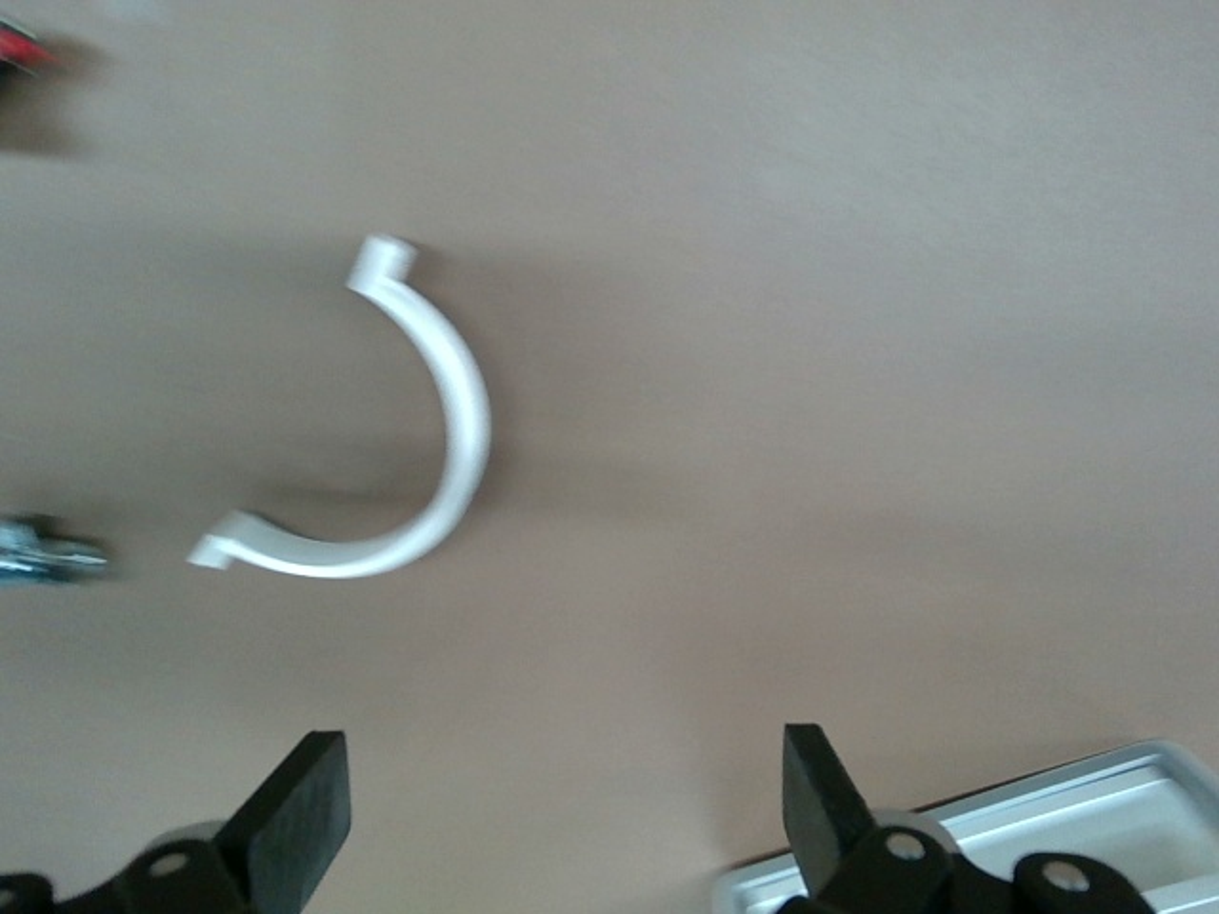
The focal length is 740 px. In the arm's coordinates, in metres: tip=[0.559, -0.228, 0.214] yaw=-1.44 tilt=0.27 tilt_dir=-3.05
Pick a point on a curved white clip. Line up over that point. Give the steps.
Curved white clip: at (242, 537)
Spot straight below the gripper: (598, 433)
Offset right in the picture ≈ -0.182 m
Offset up in the picture ≈ -0.046 m
Picture right, in the arm's axes = (cos(yaw), sin(yaw)) = (cos(-1.44), sin(-1.44)) = (0.130, -0.991)
Picture up, in the arm's axes = (-sin(yaw), cos(yaw)) = (0.991, 0.130)
Move = offset right × picture right + offset up × picture up = -0.182 × (0.130, -0.991) + (-0.046) × (0.991, 0.130) = (-0.069, 0.174) m
New position = tip + move = (0.559, -0.228) + (-0.069, 0.174) = (0.490, -0.054) m
Distance to move = √((-0.069)² + 0.174²) = 0.187 m
Already lined up (within 0.02 m)? 0.187 ≥ 0.02, so no
